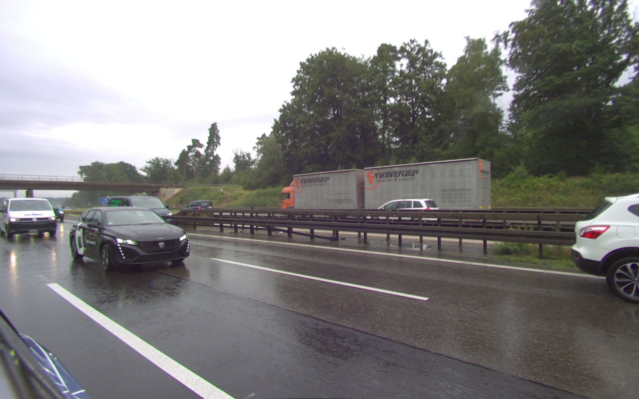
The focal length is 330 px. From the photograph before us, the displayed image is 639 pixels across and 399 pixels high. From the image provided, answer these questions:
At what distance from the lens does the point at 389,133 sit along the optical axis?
5561 cm

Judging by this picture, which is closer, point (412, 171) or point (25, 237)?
point (25, 237)

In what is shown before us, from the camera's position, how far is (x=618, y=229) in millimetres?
4894

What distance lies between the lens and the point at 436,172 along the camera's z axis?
2201cm

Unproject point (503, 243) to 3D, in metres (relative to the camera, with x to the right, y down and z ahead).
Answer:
(5.61, 1.31, 9.87)

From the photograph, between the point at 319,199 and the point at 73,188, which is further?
the point at 73,188

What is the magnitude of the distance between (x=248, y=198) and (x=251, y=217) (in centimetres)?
4470

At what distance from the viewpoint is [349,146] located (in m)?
54.5

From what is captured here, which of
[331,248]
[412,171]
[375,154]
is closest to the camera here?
[331,248]

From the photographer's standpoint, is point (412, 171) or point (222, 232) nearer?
point (222, 232)

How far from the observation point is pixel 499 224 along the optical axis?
406 inches

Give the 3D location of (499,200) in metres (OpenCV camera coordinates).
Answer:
(10.81, 0.13, 19.37)

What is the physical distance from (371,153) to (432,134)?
9357 mm

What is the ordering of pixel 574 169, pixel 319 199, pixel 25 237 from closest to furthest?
1. pixel 25 237
2. pixel 319 199
3. pixel 574 169

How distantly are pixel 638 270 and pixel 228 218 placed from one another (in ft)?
60.7

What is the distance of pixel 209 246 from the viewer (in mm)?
11797

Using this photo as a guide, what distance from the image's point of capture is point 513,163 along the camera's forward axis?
18.9m

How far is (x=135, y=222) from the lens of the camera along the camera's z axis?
962cm

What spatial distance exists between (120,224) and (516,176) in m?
19.7

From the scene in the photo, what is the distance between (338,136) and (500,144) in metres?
22.1

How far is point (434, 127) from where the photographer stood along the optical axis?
49677 millimetres

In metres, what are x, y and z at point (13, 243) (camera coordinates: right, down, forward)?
(-12.76, 1.85, 14.06)

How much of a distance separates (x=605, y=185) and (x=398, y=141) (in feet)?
108
